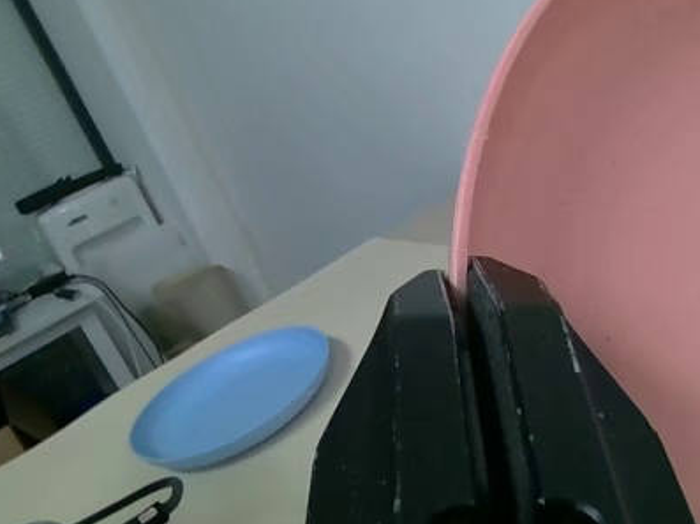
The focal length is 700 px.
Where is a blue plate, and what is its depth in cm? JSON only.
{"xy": [275, 369], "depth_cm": 69.1}
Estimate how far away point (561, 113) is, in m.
0.122
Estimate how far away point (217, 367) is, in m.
0.717
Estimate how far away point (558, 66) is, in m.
0.120
